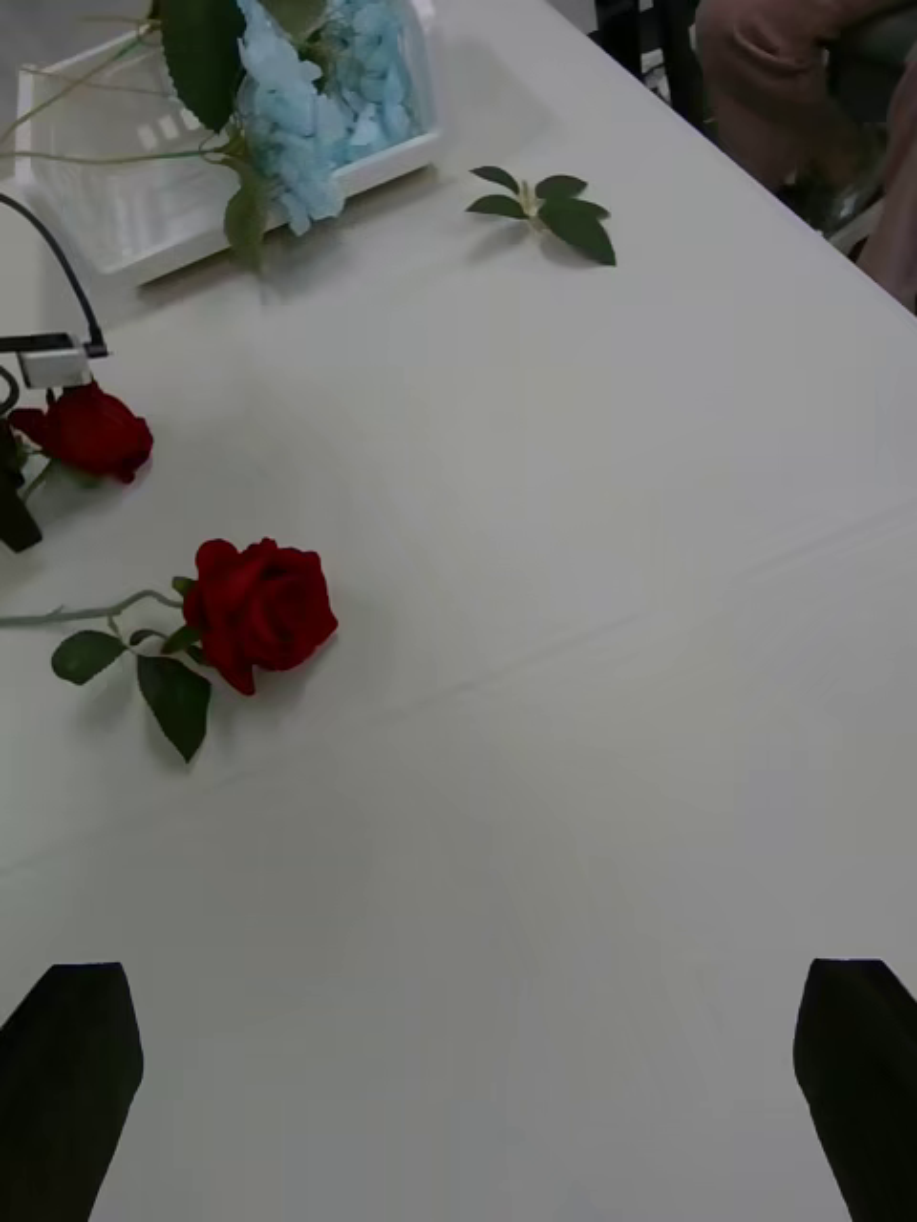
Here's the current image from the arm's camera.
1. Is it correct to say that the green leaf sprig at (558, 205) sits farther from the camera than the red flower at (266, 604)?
yes
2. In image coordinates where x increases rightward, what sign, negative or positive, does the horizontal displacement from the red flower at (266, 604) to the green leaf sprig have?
positive
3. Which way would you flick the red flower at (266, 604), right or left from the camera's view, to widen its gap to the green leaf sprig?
left
